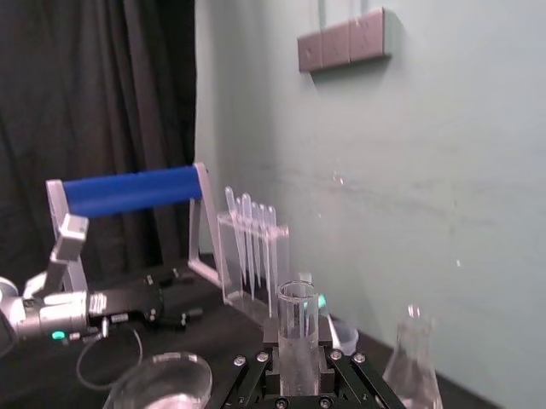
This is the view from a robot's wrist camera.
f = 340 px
The photo places the point at (206, 164) at a depth of 1526 millimetres.
From the viewpoint of this photo, the point at (215, 35) is 1272 millimetres away.
Measured from the camera, the point at (303, 136) is 994 millimetres away.
